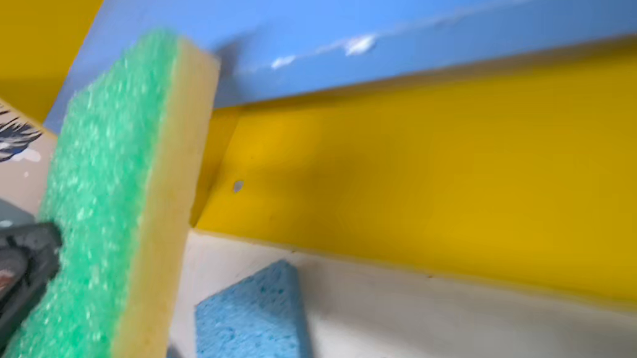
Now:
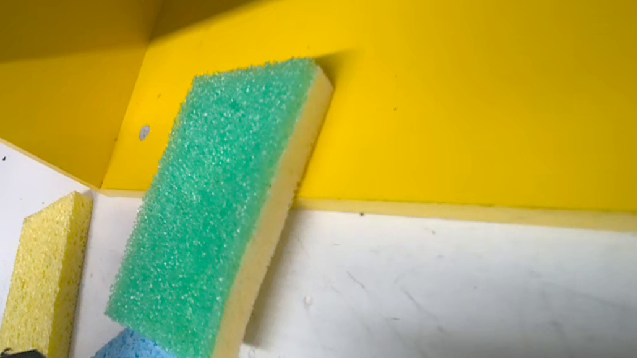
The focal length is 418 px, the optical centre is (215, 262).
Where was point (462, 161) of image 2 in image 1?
[502, 193]
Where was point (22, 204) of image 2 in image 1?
hidden
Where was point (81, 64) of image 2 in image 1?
hidden
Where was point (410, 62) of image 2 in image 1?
[475, 118]
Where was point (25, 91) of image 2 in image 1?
hidden
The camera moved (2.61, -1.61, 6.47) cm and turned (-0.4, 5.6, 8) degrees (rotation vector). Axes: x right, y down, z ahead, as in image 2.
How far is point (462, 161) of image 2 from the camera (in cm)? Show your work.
In image 1: (502, 193)
Lens distortion: small
Without the rotation = (502, 193) rotated by (0.4, -5.6, -8) degrees = (434, 160)
Disparity in x = 434 − 462 = -28 px
Pixels from centre = 434 − 215 = 219 px
Depth = (focal length × move right − pixels from centre × move ahead) / disparity = (418 × 2.61 − 219 × 6.47) / (-28) = (1090.98 − 1416.93) / (-28) = -325.95 / (-28) = 11.6 cm
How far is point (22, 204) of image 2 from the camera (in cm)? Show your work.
In image 1: hidden, so can't triangulate
Depth ≈ 39.6 cm
